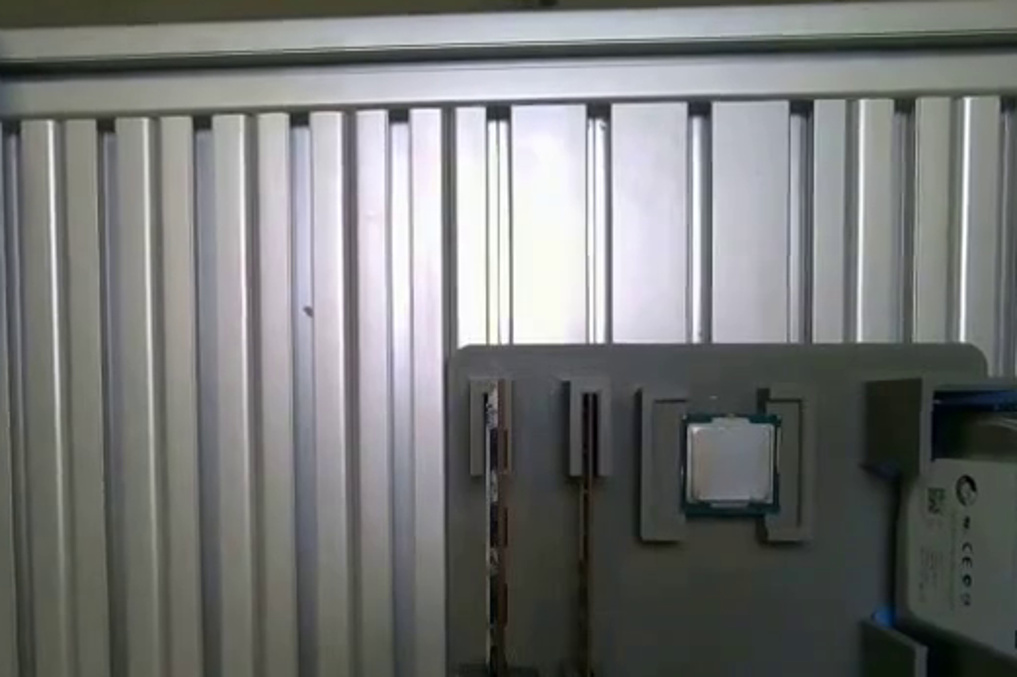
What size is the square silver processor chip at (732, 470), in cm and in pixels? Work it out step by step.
Actual size ~ 3.6 cm
Opposite edges: (732, 416), (732, 512)
Size in the image = 512 - 416 = 96 px
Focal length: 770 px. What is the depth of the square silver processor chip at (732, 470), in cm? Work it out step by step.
Depth = focal length * actual size / size in the image = 770 * 3.6 / 96 = 28.9 cm
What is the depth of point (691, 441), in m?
0.284
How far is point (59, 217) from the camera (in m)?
0.310
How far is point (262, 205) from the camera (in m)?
0.307
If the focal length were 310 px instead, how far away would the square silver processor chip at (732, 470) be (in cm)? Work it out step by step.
Depth = focal length * actual size / size in the image = 310 * 3.6 / 96 = 11.6 cm
